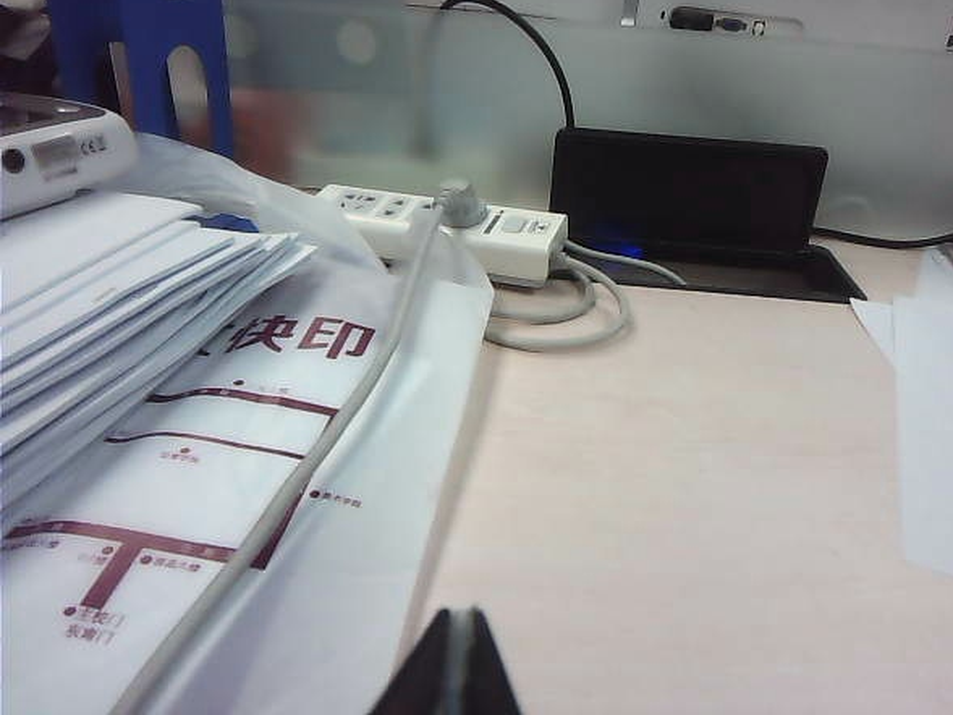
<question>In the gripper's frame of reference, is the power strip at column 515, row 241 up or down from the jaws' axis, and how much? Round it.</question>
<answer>down by 5 in</answer>
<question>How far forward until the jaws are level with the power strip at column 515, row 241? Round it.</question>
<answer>16 in</answer>
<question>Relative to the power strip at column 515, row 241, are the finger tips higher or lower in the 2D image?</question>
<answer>lower</answer>
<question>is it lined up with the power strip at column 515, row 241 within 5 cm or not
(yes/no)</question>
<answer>no</answer>
